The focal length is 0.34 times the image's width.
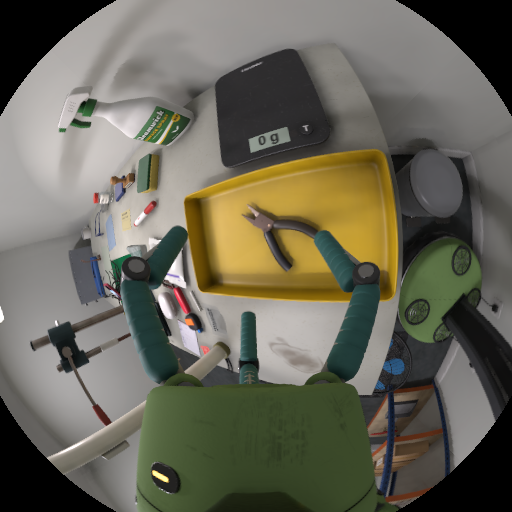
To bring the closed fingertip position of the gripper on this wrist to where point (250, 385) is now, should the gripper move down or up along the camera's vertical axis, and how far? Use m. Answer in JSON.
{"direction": "down", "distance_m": 0.032}

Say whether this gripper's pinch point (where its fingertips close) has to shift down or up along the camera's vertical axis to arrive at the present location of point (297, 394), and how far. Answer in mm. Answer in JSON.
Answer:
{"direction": "down", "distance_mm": 21}

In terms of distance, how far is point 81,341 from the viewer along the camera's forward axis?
117.1 centimetres

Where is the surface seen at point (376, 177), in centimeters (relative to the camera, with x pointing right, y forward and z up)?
(14.9, 16.6, 9.7)

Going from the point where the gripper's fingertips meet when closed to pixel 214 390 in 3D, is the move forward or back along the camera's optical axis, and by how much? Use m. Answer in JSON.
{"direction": "back", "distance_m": 0.099}

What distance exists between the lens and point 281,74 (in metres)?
0.166

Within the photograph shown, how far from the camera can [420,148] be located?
0.472 metres

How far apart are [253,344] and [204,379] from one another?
2511 mm

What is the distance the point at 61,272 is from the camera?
1087mm

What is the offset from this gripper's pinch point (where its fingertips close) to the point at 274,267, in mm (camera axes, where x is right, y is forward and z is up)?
(32, 129, -7)

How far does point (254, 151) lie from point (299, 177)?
0.074m

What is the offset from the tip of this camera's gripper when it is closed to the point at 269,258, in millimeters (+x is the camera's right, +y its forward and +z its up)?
(24, 130, 6)

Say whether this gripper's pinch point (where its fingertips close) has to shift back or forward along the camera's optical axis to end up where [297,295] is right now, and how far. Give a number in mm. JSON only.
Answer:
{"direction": "forward", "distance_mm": 94}

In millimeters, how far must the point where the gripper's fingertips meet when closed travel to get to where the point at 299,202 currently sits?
137

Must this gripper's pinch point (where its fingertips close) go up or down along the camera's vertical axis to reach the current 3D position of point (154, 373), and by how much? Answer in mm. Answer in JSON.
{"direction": "down", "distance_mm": 29}

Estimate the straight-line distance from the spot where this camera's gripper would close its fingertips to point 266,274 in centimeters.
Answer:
14.1

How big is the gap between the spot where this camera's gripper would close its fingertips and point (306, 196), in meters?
0.142

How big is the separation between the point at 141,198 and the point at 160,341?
20.12 inches

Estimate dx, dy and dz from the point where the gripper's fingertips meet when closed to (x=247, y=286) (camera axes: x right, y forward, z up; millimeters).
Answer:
(-10, 157, -41)

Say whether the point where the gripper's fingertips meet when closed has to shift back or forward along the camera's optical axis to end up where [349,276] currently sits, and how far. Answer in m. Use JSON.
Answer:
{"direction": "back", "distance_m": 0.055}
